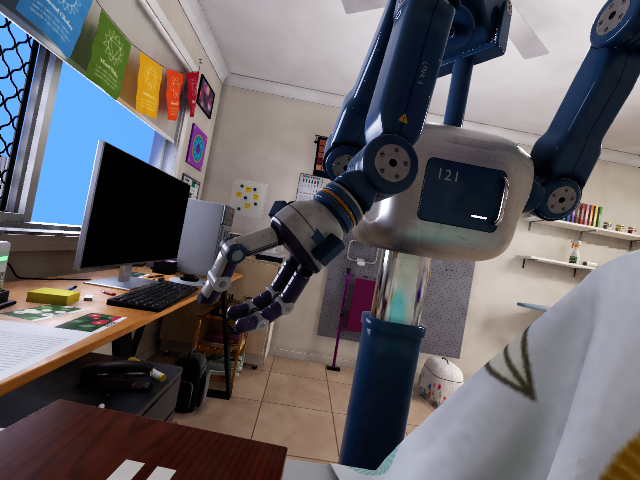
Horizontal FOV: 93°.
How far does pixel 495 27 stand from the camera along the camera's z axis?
63.4cm

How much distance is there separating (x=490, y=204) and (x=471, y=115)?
2586 mm

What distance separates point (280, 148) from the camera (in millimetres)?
2818

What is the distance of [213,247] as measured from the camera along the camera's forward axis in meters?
1.814

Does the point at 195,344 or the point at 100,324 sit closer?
the point at 100,324

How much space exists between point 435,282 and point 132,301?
2.510 metres

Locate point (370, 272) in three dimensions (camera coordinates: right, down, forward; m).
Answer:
(0.466, 0.300, 2.817)

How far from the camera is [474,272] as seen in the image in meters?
2.882

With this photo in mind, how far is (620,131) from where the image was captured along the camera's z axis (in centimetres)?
254.9

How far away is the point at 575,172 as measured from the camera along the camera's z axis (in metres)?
0.617

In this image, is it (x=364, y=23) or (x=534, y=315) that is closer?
(x=364, y=23)

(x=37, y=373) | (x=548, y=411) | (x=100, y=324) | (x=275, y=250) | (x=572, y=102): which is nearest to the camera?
(x=548, y=411)

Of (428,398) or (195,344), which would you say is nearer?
(195,344)

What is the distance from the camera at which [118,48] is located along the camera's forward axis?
1305mm

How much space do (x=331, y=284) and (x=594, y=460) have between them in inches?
104.63

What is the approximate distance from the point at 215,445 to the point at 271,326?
2270 millimetres

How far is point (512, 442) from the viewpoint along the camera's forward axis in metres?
0.227

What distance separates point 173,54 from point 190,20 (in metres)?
0.289

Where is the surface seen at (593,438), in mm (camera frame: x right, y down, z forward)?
(144, 105, 161)

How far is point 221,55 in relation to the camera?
246.8 cm

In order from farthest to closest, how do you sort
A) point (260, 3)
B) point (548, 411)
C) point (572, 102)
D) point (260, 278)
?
point (260, 278)
point (260, 3)
point (572, 102)
point (548, 411)

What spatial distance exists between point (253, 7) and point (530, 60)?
1771 mm

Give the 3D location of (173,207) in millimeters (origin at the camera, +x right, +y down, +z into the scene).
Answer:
(-738, -164, 1538)
